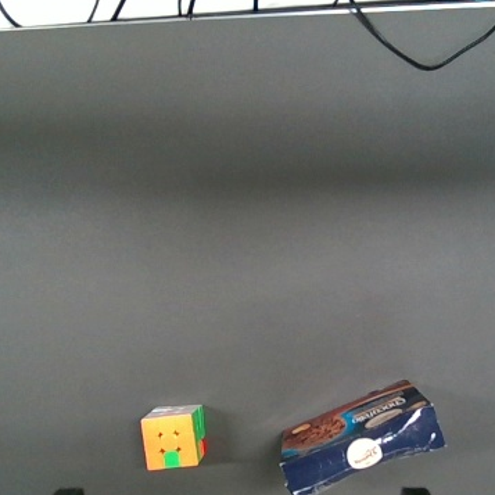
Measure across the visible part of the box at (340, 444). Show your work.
Physical span ≈ 15.6 cm
Endpoints: (282, 467), (433, 409)
Span in pixels = √((433 − 282)² + (467 − 409)²) = 162 px
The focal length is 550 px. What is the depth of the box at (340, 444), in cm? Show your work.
Distance = focal length × physical span / span in pixels = 550 × 15.6 / 162 = 53.0 cm
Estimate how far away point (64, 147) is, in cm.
62.0
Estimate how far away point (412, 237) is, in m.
0.615
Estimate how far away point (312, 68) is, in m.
0.608
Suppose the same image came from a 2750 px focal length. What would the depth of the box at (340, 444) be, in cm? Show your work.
Distance = focal length × physical span / span in pixels = 2750 × 15.6 / 162 = 264.8 cm
